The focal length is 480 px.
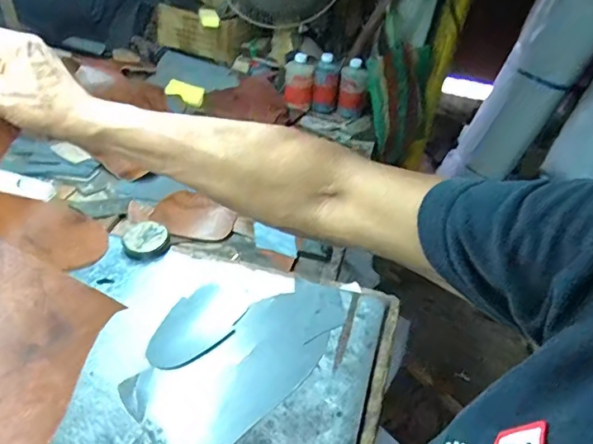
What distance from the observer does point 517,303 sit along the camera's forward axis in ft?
0.885

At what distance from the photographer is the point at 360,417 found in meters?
0.609

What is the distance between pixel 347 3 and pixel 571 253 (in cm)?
144.6

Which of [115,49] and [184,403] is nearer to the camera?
[184,403]

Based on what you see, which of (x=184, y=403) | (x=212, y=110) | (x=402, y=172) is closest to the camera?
(x=402, y=172)

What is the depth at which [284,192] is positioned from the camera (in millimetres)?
380

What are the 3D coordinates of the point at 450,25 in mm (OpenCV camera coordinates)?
(420, -535, 1301)

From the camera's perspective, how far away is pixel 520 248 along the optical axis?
0.844 feet

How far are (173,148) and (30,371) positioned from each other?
0.224m

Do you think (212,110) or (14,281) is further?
(212,110)

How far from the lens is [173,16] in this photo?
1.395m

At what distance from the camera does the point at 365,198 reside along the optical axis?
13.68 inches

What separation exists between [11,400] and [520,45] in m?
2.057

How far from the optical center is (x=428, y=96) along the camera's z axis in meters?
1.409

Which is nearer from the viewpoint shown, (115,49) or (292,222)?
(292,222)

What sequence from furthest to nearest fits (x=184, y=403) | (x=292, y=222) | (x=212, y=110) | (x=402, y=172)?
(x=212, y=110) > (x=184, y=403) > (x=292, y=222) > (x=402, y=172)

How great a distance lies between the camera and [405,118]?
4.678ft

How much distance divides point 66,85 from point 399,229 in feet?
1.016

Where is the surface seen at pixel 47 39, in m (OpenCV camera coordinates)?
(-0.757, -0.556, 1.450)

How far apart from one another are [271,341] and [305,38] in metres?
1.221

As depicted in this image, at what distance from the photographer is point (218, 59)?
143.6cm

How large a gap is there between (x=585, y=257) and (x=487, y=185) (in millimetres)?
78

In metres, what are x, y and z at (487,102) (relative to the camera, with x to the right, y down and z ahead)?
(0.988, -0.617, 2.463)
